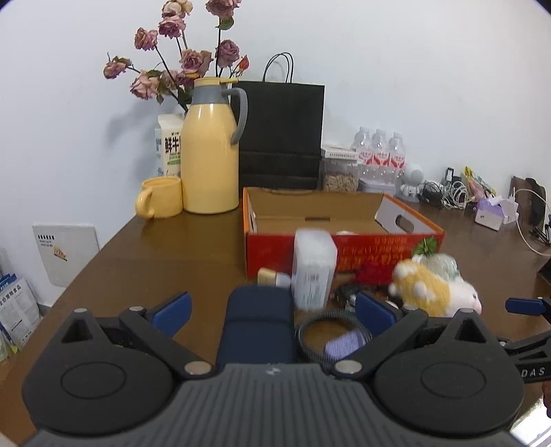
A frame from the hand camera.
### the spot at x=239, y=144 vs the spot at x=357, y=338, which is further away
spot at x=239, y=144

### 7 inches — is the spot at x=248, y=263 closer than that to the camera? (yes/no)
no

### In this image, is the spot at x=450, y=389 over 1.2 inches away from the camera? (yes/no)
yes

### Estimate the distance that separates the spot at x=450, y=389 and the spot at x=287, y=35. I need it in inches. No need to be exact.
34

